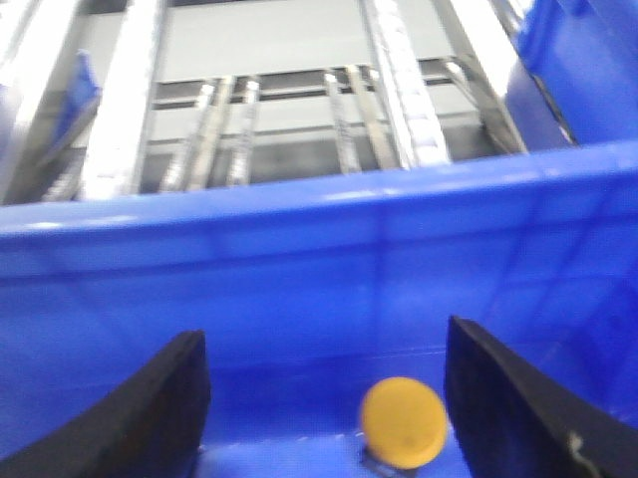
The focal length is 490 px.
[request] How far into the scene is the surface at column 548, row 454, counting from the camera?
[reply] 69mm
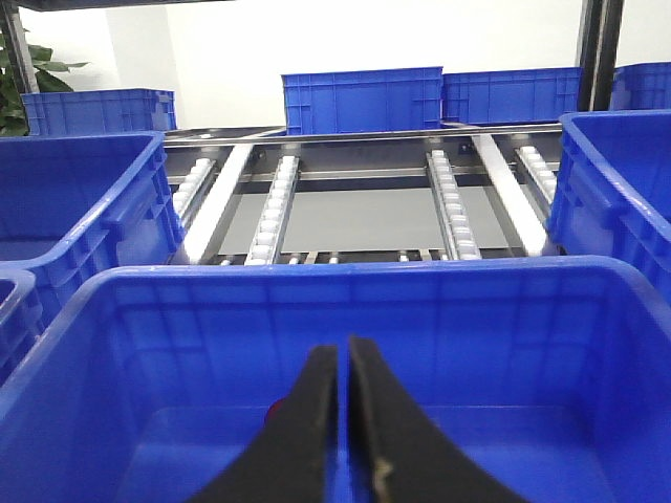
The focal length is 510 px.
[request] How far into the scene is the surface at column 65, row 240, counting from the camera?
[reply] 477mm
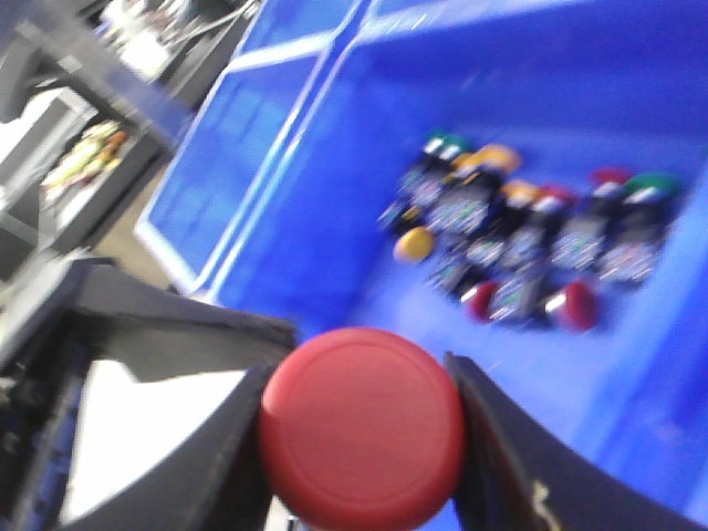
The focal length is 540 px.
[request] How far into the scene is the surface at column 528, row 350, counting from the camera?
[reply] 439mm
